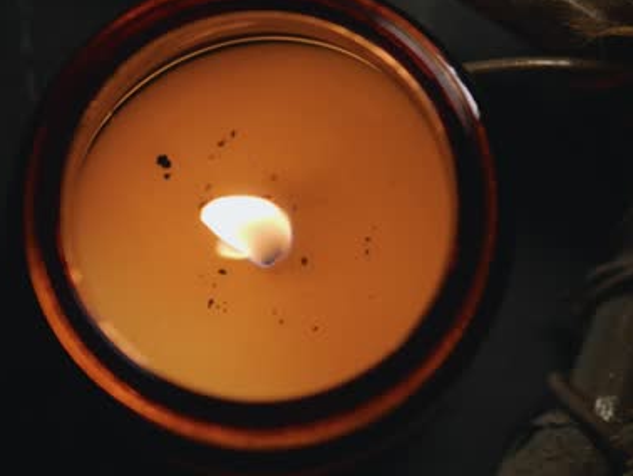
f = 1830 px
Say whether the burning candle flame @ 248,228 is located less than 0.4 metres from the camera that shot this.
Answer:
yes
What's the z-distance of point 231,41 from the camera? Use m. Tell me briefly.
Answer:
In this image, the depth of point 231,41 is roughly 0.284 metres.
How far is the amber glass candle jar @ 263,218 to the burning candle flame @ 248,228? Use m. Tell me briefly.
Answer:
The amber glass candle jar @ 263,218 and the burning candle flame @ 248,228 are 0.003 metres apart.
